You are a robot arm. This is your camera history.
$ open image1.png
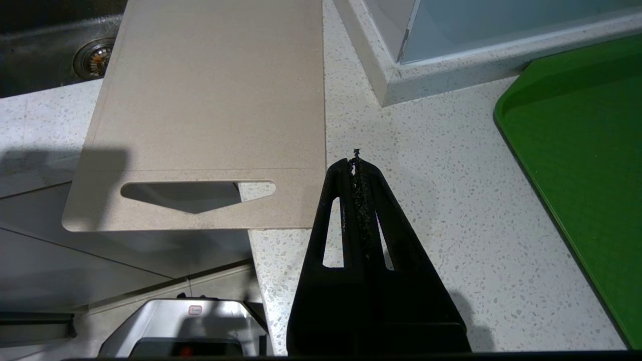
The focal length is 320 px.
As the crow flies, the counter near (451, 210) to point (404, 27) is 17.6cm.
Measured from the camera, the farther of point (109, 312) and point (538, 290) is point (109, 312).
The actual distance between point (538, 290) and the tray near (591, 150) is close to 17.1cm.
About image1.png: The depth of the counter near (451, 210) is 31.4cm.
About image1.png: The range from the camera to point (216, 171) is 32.6cm.
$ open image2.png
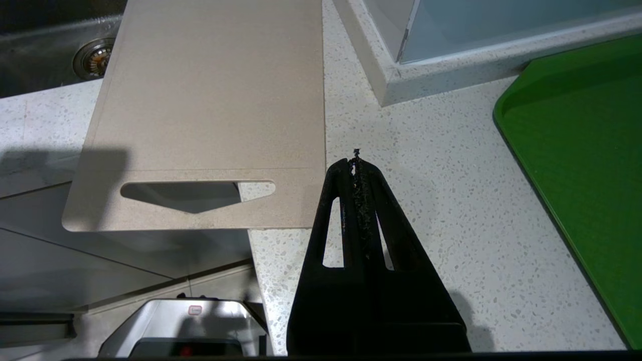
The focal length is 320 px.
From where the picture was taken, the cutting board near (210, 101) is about 35.9cm away.
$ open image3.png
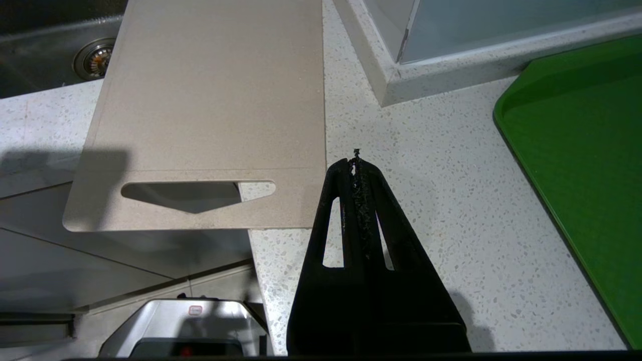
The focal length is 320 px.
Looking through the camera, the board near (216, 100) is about 36.1cm away.
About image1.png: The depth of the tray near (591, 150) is 34.4cm.
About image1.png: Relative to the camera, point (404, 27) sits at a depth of 29.4cm.
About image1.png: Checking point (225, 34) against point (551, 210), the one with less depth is point (551, 210).
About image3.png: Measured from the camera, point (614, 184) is 32.8cm away.
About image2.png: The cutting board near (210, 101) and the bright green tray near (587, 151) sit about 41.1cm from each other.
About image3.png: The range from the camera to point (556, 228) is 31.1cm.
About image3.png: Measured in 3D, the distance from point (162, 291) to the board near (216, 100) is 102.1cm.
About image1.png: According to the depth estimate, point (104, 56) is 65.2cm from the camera.
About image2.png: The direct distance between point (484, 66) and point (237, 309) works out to 81.1cm.
